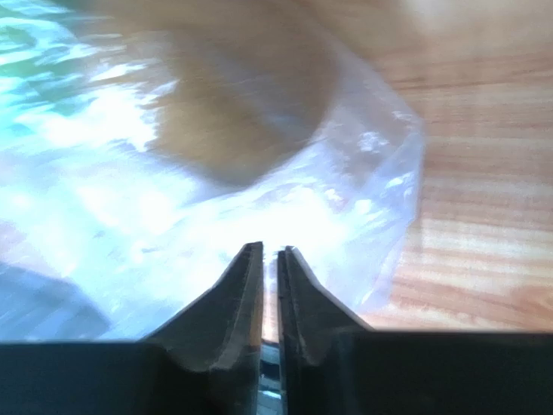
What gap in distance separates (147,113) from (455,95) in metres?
0.103

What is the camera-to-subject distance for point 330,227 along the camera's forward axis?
179 millimetres

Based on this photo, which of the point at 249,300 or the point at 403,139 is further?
the point at 403,139

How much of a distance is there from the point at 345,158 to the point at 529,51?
0.060m

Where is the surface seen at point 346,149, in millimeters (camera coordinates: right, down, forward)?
(22, -18, 152)

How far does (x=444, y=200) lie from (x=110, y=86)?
0.389 feet

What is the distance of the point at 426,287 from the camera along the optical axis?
18.1cm

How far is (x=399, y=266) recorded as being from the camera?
0.586ft

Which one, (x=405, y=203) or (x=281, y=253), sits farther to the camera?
(x=405, y=203)

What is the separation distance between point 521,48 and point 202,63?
0.090m

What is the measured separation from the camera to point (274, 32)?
0.446 feet

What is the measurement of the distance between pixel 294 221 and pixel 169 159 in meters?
0.052

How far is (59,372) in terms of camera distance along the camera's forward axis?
0.033m

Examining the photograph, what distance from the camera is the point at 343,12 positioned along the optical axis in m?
0.124

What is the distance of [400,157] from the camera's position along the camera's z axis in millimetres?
146

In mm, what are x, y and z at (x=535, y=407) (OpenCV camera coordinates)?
(17, 13, 32)

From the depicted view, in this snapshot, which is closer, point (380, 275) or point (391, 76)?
point (391, 76)

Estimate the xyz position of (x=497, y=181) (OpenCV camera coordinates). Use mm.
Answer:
(63, -7, 138)

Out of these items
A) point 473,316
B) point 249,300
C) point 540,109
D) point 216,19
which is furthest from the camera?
point 473,316

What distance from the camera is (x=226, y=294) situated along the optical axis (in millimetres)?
100

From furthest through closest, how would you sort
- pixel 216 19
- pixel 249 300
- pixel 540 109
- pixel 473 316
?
pixel 473 316, pixel 216 19, pixel 540 109, pixel 249 300

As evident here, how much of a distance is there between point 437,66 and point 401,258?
7.5 centimetres

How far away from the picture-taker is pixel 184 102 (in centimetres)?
16.3
